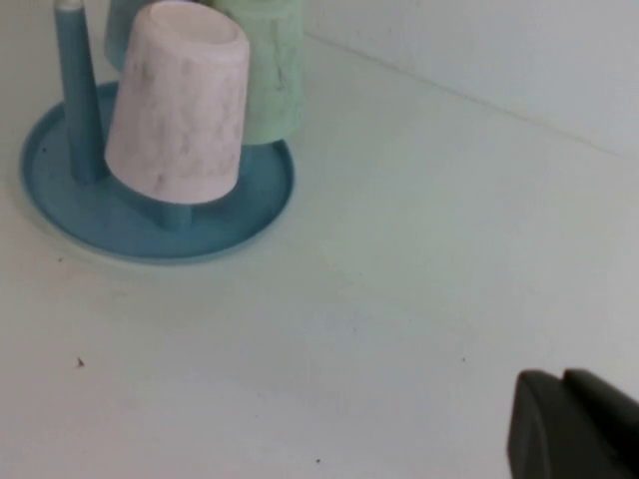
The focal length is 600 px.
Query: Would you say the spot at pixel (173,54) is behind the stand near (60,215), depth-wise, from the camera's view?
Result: Nope
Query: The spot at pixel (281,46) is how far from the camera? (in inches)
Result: Approximately 13.7in.
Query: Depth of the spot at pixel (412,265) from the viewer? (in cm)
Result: Roughly 42.7cm from the viewpoint.
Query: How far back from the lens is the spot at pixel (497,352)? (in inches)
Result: 15.3in or so.
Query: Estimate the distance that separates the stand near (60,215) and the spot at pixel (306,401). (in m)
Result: Roughly 0.204m in a straight line.
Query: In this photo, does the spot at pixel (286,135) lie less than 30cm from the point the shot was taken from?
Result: Nope
